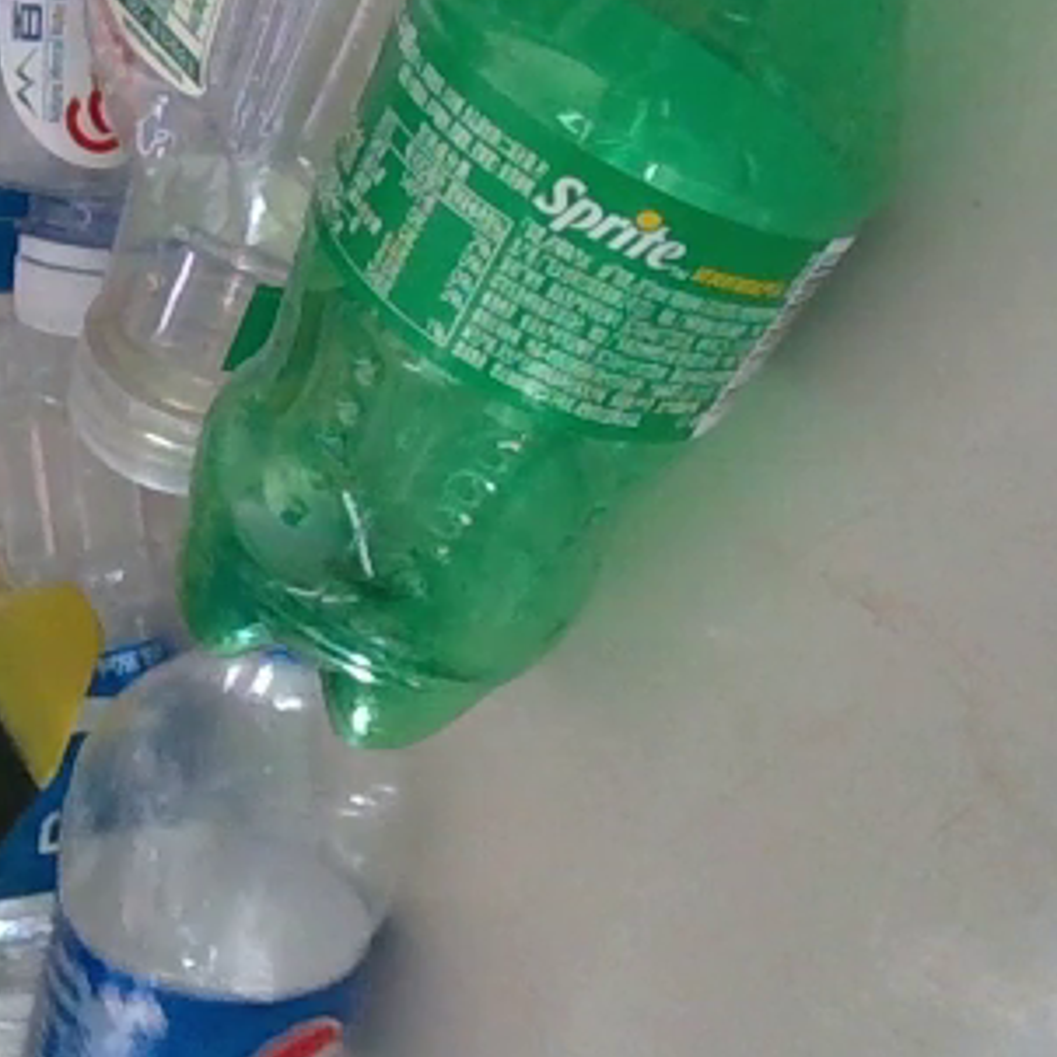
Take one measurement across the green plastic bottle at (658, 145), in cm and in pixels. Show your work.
Physical span: about 5.5 cm
Endpoints: (397, 26), (849, 233)
Span in pixels = sqrt((849 - 397)^2 + (233 - 26)^2) = 497 px
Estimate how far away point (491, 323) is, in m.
0.150
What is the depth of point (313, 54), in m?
0.177
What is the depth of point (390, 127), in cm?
15.3
